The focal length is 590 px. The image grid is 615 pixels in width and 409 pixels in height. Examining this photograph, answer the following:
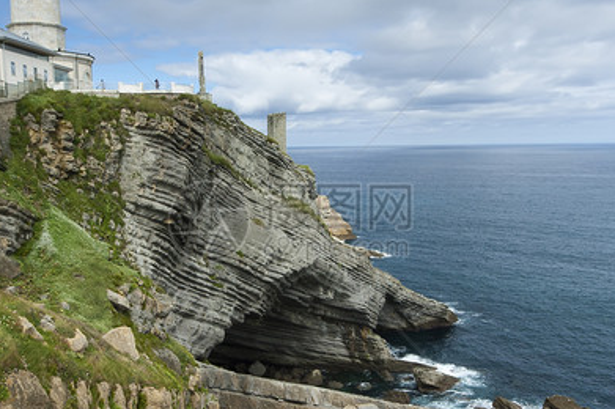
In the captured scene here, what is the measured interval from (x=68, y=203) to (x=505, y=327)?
126 ft

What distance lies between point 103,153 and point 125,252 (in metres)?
6.95

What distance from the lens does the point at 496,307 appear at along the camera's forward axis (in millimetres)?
58144

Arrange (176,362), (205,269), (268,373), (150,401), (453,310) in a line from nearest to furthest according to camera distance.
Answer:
1. (150,401)
2. (176,362)
3. (205,269)
4. (268,373)
5. (453,310)

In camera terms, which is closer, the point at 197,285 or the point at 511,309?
the point at 197,285

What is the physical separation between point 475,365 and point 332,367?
445 inches

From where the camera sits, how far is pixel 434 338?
51929 millimetres

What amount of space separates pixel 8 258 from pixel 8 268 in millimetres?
584

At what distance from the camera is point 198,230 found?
3945 centimetres

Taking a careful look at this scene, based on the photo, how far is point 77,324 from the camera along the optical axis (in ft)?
66.1

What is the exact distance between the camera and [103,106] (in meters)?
38.2

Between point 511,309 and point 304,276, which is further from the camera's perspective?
point 511,309

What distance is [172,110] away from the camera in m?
39.1

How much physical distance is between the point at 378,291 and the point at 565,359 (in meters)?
15.2

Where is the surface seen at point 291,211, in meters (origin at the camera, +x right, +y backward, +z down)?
(-1.25, -44.20, 0.61)

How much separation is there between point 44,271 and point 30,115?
13.2 metres

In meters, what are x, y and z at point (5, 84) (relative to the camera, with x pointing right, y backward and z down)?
(-19.51, -37.77, -7.68)

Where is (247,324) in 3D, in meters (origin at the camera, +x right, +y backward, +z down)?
(-4.83, -46.62, 9.66)

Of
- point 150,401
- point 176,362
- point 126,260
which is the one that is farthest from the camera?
point 126,260

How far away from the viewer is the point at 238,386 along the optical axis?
115 feet

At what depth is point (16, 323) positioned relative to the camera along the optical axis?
51.4 ft

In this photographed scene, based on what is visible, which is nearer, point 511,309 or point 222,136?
point 222,136

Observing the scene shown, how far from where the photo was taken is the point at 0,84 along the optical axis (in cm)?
3816
